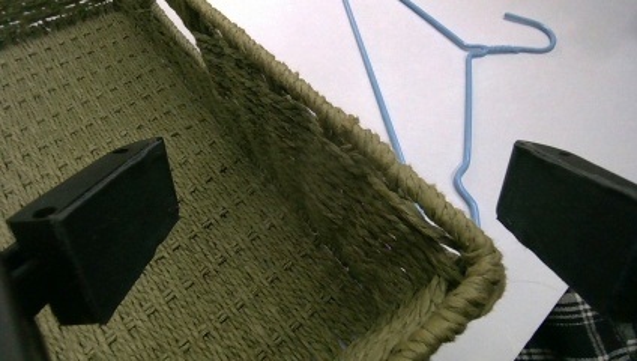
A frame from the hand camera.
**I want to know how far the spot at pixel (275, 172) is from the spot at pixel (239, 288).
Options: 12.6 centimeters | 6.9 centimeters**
6.9 centimeters

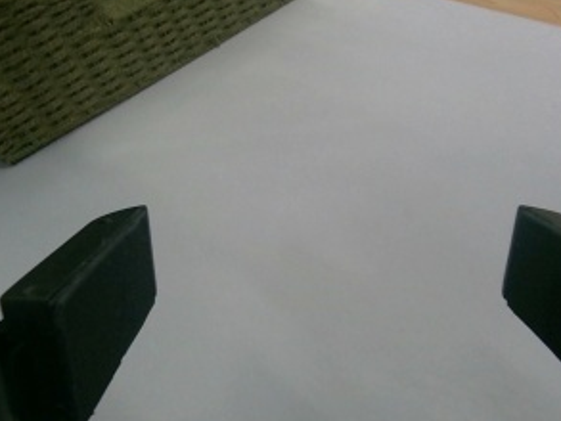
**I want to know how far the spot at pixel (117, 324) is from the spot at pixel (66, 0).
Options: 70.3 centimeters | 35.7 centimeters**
35.7 centimeters

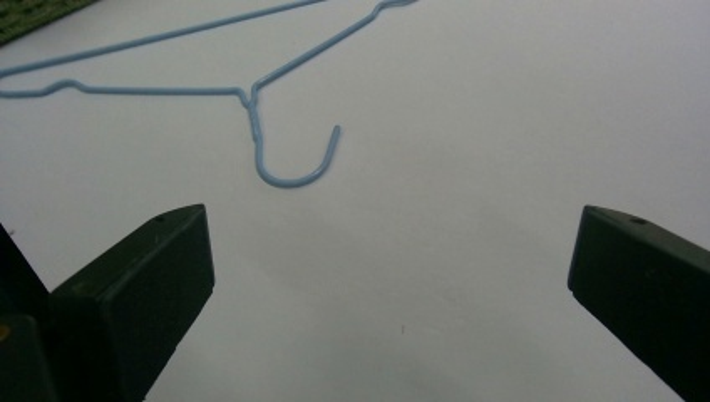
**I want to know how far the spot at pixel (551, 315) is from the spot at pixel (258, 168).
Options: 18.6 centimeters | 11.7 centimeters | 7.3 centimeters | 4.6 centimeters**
18.6 centimeters

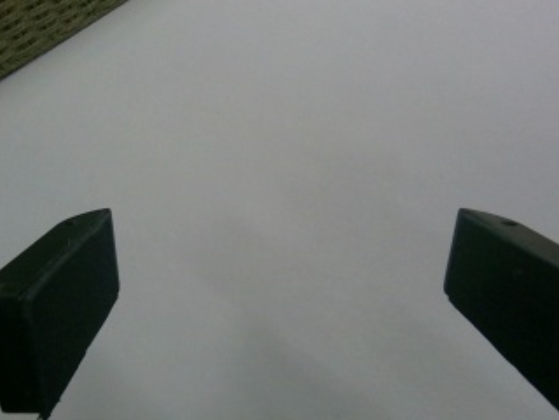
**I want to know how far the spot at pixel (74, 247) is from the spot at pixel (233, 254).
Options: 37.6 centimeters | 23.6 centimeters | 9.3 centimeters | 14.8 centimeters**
14.8 centimeters

